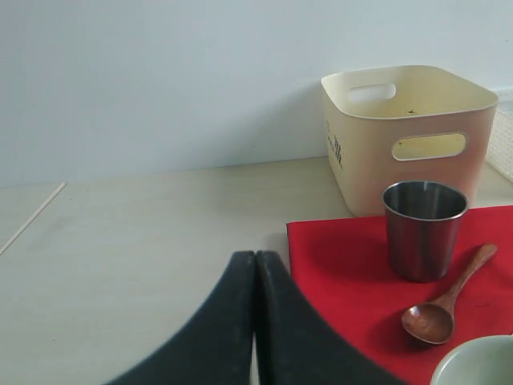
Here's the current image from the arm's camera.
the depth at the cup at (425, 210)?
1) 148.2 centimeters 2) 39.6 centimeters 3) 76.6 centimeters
2) 39.6 centimeters
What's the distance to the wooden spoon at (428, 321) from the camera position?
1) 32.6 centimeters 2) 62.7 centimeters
1) 32.6 centimeters
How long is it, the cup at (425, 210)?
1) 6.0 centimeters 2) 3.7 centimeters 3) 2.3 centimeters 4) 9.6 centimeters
4) 9.6 centimeters
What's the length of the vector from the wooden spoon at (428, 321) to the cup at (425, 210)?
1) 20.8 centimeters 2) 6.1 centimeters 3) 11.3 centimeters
3) 11.3 centimeters
